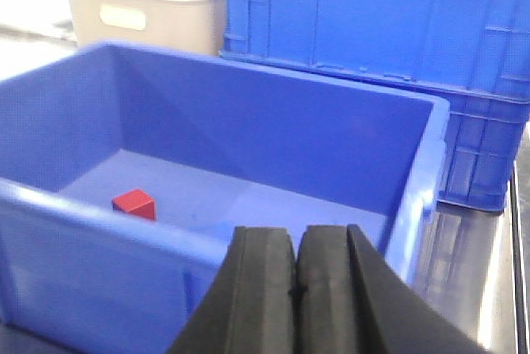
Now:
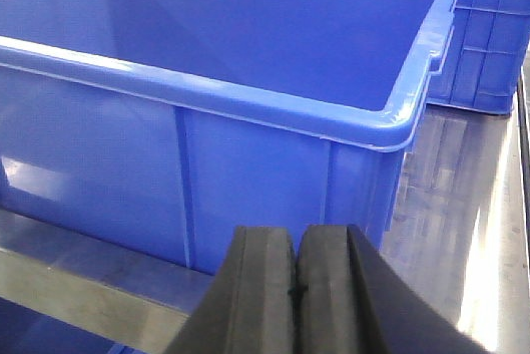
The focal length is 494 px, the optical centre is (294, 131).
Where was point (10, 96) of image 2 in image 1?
[29, 235]
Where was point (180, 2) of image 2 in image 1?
[188, 98]
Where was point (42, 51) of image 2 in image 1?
[63, 204]
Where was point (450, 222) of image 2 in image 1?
hidden
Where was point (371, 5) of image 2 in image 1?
[368, 112]
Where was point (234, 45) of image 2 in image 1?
[238, 140]
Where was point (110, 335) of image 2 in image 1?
out of view
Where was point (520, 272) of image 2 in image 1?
out of view
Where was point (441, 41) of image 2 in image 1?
[433, 184]
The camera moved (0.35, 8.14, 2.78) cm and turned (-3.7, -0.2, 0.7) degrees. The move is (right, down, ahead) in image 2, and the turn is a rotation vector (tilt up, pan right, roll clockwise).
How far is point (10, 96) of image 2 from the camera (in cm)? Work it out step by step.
Match in image 1: (29, 235)
Lens distortion: small
With the camera's turn undone = (29, 235) rotated by (3.7, 0.2, -0.7) degrees = (35, 205)
Parallax in y = 205 - 96 = 109 px
Pixels from centre = 205 - 131 = 74 px
Depth = (focal length * move down - pixels from centre * move ahead) / parallax = (494 * 8.14 - 74 * 2.78) / 109 = (4021.16 - 205.72) / 109 = 3815.44 / 109 = 35.0 cm
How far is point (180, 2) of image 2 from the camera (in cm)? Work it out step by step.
Match in image 1: (188, 98)
Lens distortion: small
With the camera's turn undone = (188, 98) rotated by (3.7, 0.2, -0.7) degrees = (189, 67)
Parallax in y = 67 - 2 = 65 px
Pixels from centre = 67 - 131 = -64 px
Depth = (focal length * move down - pixels from centre * move ahead) / parallax = (494 * 8.14 - (-64) * 2.78) / 65 = (4021.16 - (-177.92)) / 65 = 4199.08 / 65 = 64.6 cm
